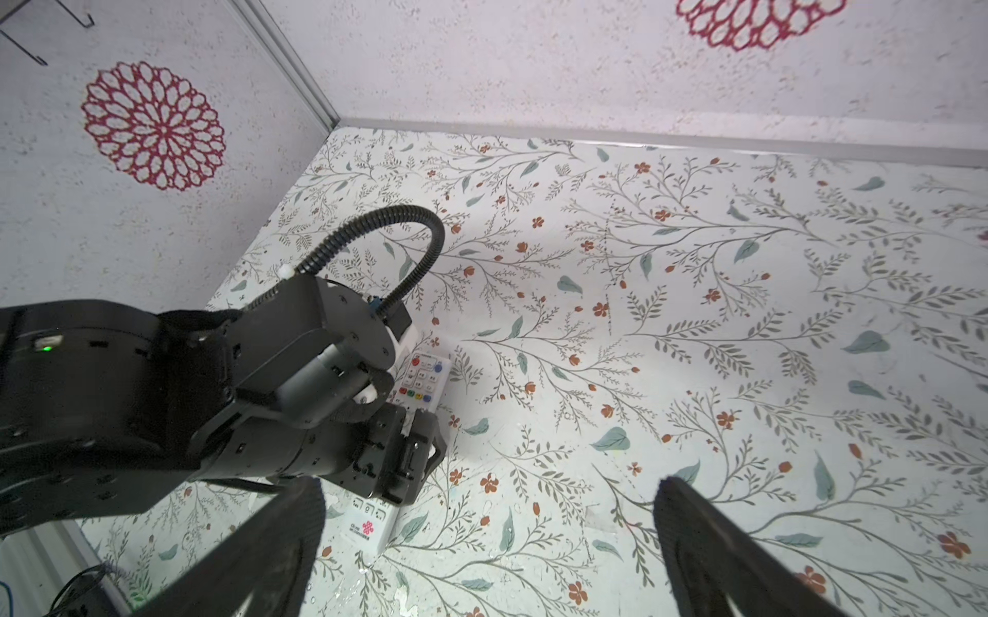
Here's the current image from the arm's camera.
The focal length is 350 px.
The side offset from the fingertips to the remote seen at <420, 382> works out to 7.8 centimeters to the left.
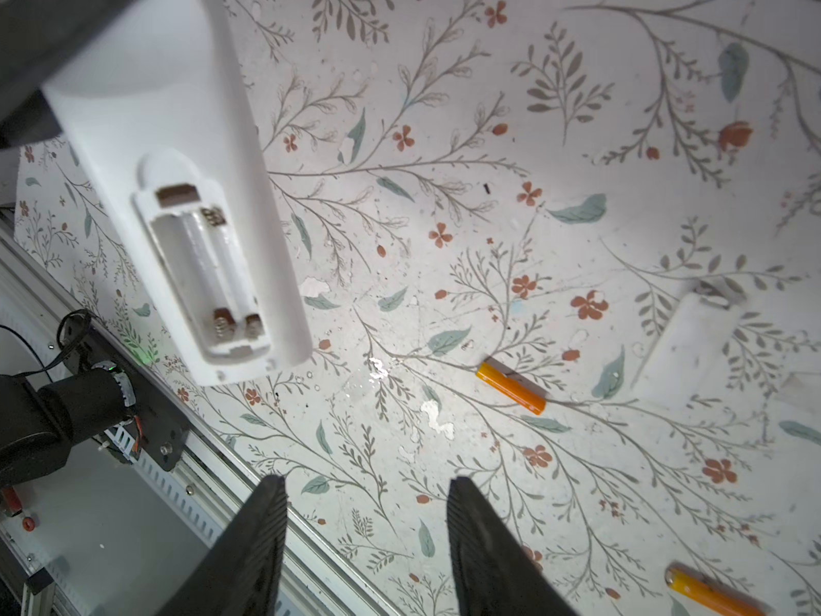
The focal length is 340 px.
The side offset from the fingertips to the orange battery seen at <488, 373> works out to 8.1 centimeters to the right.
